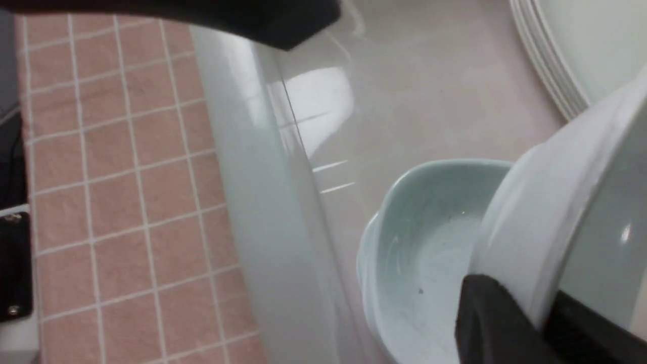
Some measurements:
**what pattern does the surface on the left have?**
It has a grid of pinkish-brown square tiles with pale lines between them.

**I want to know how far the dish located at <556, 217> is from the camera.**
102 millimetres.

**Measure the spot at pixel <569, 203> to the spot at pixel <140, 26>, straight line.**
379 millimetres.

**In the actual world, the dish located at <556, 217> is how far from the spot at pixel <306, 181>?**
241 millimetres.

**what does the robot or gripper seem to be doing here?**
It seems to be picking up or putting down a white piece of dishware at a container of dishes.

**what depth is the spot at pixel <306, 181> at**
332 millimetres.

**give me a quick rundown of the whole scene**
The view looks down at a light-coloured bin or tub with smooth sides, holding pale bowls and what look like stacked plates. A white piece of dishware is right up close on the right, with dark gripper parts at the top and bottom edges. Outside the container on the left is a pinkish-brown surface and something dark at the far edge.

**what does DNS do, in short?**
Translates domain names into IP addresses

